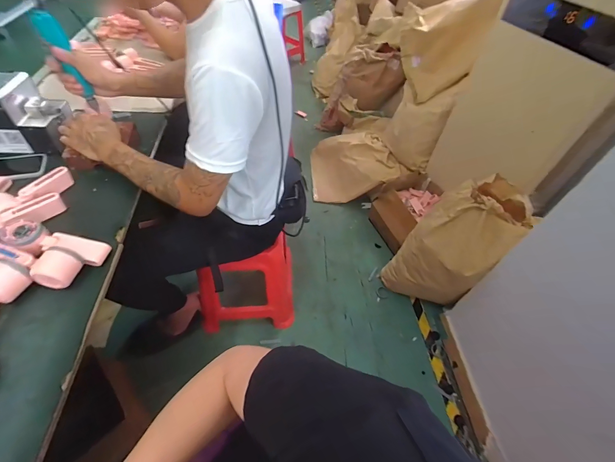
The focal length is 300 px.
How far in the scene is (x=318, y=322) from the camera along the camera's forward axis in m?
1.237

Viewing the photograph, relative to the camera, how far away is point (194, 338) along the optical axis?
1245 mm

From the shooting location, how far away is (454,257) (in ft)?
3.303

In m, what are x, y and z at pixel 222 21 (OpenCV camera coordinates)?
(-0.131, -0.321, 0.461)

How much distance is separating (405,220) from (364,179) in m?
0.384

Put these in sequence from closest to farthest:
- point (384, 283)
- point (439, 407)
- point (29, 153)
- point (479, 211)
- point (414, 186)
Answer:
point (29, 153) → point (479, 211) → point (439, 407) → point (384, 283) → point (414, 186)

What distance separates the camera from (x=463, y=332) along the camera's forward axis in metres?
1.110

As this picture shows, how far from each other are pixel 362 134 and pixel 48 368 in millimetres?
1730

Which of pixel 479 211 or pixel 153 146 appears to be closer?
pixel 153 146

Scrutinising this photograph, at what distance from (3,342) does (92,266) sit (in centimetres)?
15.7

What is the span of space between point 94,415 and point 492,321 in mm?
1200

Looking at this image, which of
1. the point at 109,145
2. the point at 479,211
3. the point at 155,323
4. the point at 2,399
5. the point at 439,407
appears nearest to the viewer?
the point at 2,399

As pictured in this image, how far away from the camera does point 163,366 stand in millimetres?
1183

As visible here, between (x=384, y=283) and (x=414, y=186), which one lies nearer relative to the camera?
(x=384, y=283)

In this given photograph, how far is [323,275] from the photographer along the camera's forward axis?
1.348 metres

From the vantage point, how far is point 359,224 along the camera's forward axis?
5.157 feet

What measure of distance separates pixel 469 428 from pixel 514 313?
1.343 ft

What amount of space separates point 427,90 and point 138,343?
1.693m

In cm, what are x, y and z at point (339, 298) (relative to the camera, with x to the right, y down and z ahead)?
(13.7, 28.9, 128.0)

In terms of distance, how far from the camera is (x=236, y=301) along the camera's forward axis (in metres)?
1.192

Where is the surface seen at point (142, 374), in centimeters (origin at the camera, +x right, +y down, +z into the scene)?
(-63.2, 54.9, 114.7)

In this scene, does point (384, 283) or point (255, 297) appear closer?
point (255, 297)

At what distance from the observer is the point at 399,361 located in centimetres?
114.0
